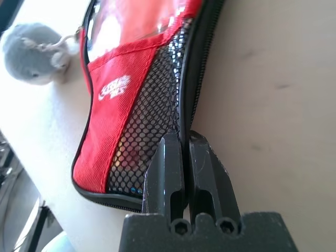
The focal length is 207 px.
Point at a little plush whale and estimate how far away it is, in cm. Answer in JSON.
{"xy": [32, 53], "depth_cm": 22.6}
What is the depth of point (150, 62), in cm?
14.5
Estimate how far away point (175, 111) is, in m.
0.123
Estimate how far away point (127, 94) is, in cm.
14.3
